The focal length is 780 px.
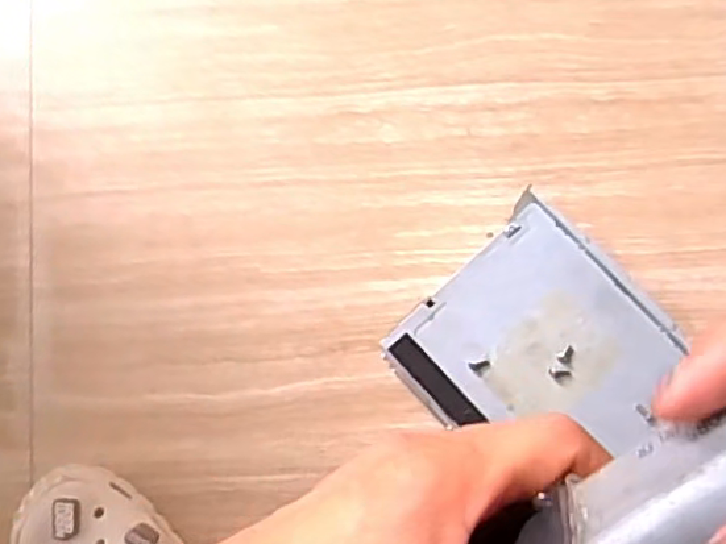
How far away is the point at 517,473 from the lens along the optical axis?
0.209m

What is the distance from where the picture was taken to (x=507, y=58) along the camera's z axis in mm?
691

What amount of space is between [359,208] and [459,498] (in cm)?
47.5

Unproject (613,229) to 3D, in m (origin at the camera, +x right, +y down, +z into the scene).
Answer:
(0.206, -0.034, 0.643)

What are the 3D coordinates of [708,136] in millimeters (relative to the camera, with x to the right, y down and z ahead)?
(288, -112, 655)

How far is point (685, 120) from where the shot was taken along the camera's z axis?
66.2 centimetres

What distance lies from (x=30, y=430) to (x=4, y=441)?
0.022m

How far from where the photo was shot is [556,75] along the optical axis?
2.243 feet

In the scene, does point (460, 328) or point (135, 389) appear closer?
point (460, 328)

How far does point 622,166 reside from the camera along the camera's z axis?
0.658m

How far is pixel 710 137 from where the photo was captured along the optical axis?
25.74 inches

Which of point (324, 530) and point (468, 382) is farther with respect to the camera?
point (468, 382)

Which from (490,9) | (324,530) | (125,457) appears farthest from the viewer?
(490,9)

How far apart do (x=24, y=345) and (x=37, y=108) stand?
7.98 inches

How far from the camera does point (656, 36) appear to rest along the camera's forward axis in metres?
0.680

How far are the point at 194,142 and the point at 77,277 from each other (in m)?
0.149

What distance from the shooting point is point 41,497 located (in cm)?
56.0

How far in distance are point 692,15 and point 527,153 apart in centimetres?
18.4

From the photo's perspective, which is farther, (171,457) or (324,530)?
(171,457)

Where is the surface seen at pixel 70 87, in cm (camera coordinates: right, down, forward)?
(-24.9, -15.6, 68.3)

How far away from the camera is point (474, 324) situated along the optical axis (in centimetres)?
53.6

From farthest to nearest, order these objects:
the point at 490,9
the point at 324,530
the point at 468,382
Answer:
the point at 490,9
the point at 468,382
the point at 324,530

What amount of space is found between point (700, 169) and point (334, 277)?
0.318 meters
